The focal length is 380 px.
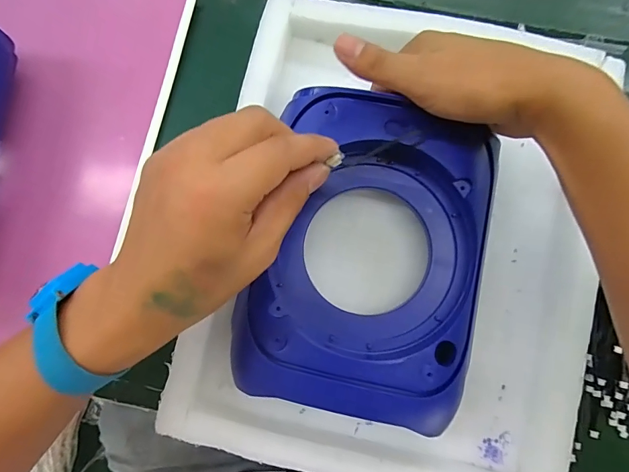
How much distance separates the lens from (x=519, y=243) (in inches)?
12.43

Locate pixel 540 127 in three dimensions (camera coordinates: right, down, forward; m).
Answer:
(0.128, -0.062, 0.221)

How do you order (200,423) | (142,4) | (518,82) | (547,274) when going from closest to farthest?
(518,82) → (200,423) → (547,274) → (142,4)

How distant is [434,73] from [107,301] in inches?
8.60

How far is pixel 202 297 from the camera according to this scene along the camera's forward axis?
0.192 m

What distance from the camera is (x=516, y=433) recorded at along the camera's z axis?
0.985ft

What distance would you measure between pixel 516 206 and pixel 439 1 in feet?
0.705

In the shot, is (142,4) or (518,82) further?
(142,4)

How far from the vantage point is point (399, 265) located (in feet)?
1.017

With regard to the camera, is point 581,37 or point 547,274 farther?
point 581,37

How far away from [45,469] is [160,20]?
933 millimetres

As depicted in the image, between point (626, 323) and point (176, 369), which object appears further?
point (176, 369)

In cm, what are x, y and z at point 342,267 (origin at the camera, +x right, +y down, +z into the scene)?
(2.2, 2.5, 31.1)

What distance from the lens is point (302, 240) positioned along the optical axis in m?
0.293

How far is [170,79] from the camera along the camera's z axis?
1.140 feet

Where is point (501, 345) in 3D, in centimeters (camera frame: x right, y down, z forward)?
(14.8, 8.7, 31.2)

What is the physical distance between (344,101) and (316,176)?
0.272 feet

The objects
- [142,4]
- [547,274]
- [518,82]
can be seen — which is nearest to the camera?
[518,82]

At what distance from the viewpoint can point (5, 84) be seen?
308mm

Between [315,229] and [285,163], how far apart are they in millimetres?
127

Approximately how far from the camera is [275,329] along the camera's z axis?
0.836 feet

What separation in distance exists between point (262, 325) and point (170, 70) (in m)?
0.249

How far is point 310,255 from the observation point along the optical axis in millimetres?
308
